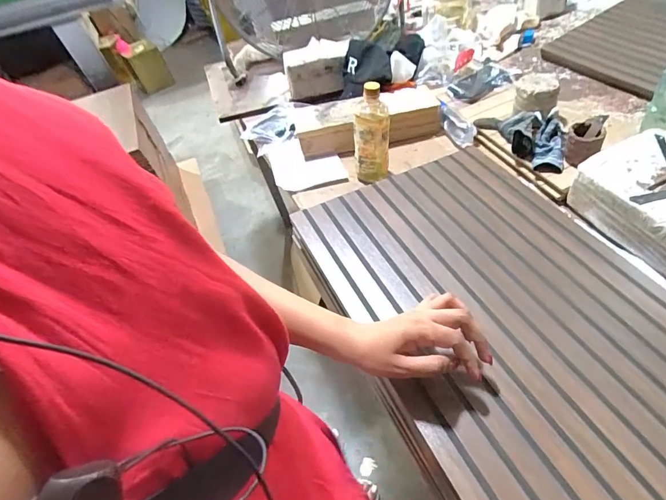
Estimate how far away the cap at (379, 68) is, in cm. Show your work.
Endpoints: (342, 69), (419, 61)
Actual size ≈ 20.4 cm
Size in the image = √((419 − 342)² + (69 − 61)²) = 77 px
Focal length ≈ 400 px
Depth = focal length × actual size ÷ size in the image = 400 × 20.4 ÷ 77 = 106.0 cm
